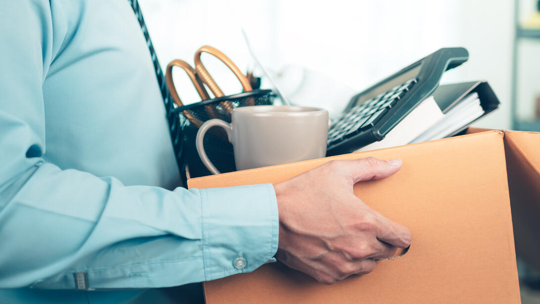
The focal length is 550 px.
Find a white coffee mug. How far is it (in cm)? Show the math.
Position in the image: (270, 135)
Endpoints: (195, 143), (327, 129)
Apparent size = √((327 − 195)² + (143 − 129)²) = 133 px
True size ≈ 11.0 cm
Distance = focal length × true size ÷ apparent size = 550 × 11.0 ÷ 133 = 45.5 cm
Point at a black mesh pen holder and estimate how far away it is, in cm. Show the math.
Position in the image: (215, 134)
Endpoints: (186, 164), (258, 88)
Apparent size = √((258 − 186)² + (164 − 88)²) = 105 px
True size ≈ 9.9 cm
Distance = focal length × true size ÷ apparent size = 550 × 9.9 ÷ 105 = 51.9 cm
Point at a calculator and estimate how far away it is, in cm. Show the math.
Position in the image: (390, 101)
Endpoints: (327, 149), (463, 48)
Apparent size = √((463 − 327)² + (149 − 48)²) = 169 px
True size ≈ 15.3 cm
Distance = focal length × true size ÷ apparent size = 550 × 15.3 ÷ 169 = 49.8 cm
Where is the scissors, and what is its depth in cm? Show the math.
Position in the image: (204, 80)
Endpoints: (166, 83), (248, 79)
Apparent size = √((248 − 166)² + (83 − 79)²) = 82 px
True size ≈ 8.7 cm
Distance = focal length × true size ÷ apparent size = 550 × 8.7 ÷ 82 = 58.4 cm
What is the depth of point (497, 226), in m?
0.456
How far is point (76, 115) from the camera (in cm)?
46.9
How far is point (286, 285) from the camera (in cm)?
44.6
